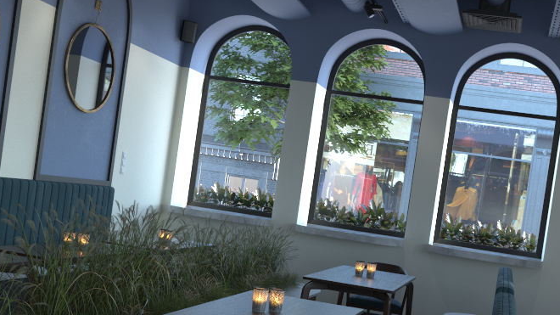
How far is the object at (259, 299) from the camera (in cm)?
384.1
